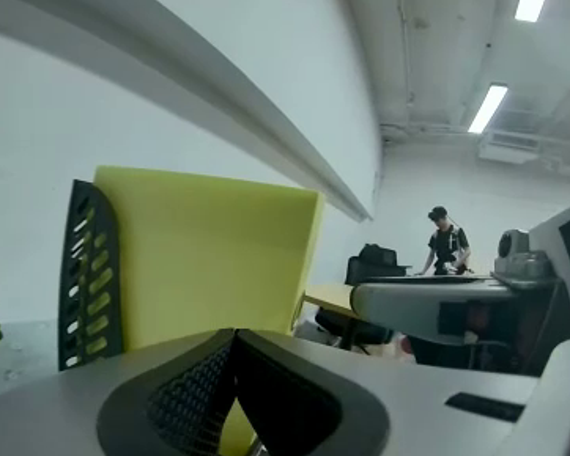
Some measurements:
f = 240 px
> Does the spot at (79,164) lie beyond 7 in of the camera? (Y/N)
Y.
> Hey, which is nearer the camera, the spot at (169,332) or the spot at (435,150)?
spot at (169,332)
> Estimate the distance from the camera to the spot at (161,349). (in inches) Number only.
3.1
